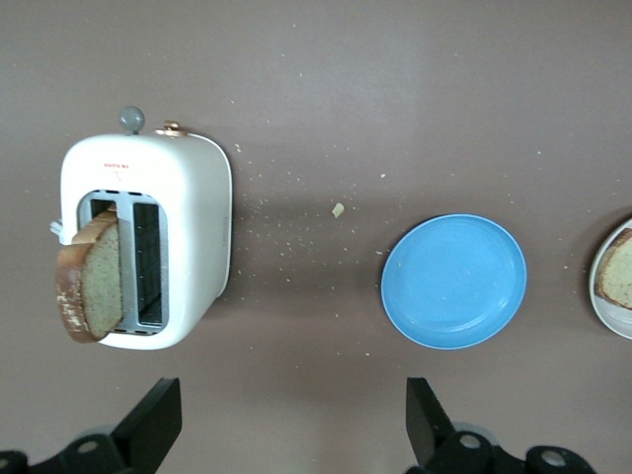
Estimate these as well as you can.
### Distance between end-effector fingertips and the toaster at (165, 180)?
roughly 26.1 cm

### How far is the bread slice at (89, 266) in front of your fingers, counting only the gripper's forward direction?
It's 16.3 cm.

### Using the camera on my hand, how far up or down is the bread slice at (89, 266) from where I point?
2.7 cm up in the wrist view.

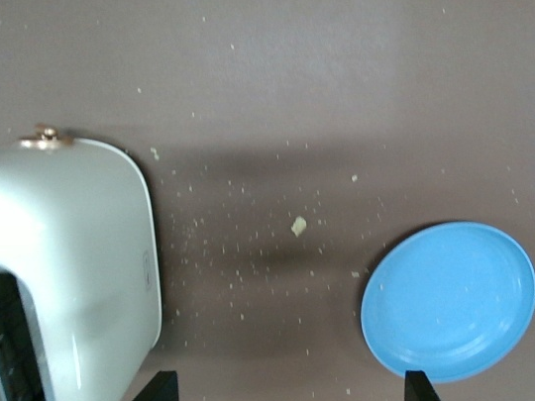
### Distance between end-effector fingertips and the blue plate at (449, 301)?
roughly 31.9 cm

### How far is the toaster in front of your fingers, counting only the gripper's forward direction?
It's 8.5 cm.

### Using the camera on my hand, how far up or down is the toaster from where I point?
0.7 cm up in the wrist view.

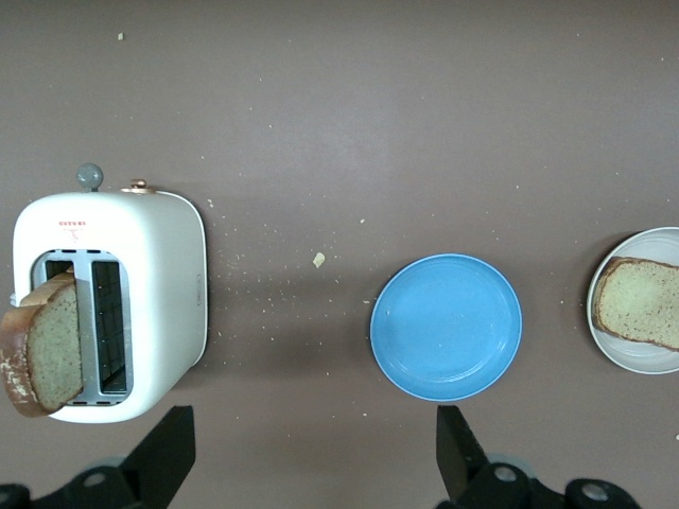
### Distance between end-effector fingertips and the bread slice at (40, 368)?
roughly 28.3 cm

